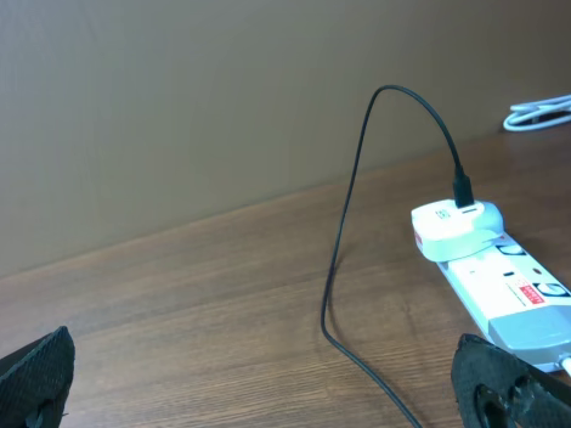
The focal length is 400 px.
Prompt: The socket at <510, 292> is on the left or the right of the end effector? Answer in a sentence.
Response: Relative to my fingers, the socket at <510, 292> is on my right.

Prompt: 300 mm forward along the gripper axis — would that still leave it short of the socket at <510, 292>?
Response: No

